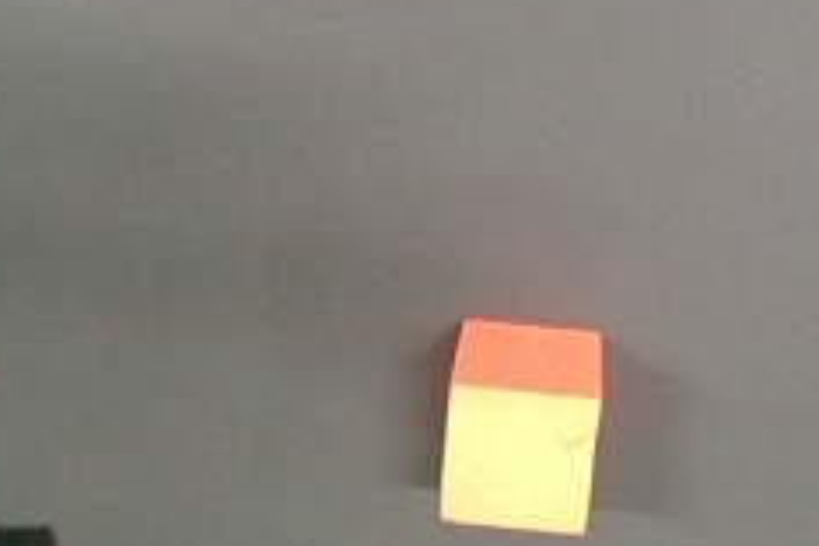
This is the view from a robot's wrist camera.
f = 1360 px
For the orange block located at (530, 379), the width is 5.8 centimeters.
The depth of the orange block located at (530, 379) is 54.5 centimeters.
